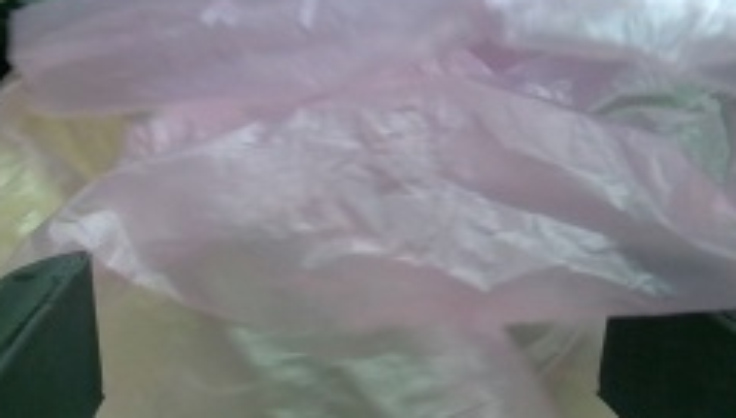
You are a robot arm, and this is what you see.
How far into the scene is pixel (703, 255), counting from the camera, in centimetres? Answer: 8.3 cm
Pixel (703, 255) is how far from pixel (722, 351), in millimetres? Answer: 11 mm
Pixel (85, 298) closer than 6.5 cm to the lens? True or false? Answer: false
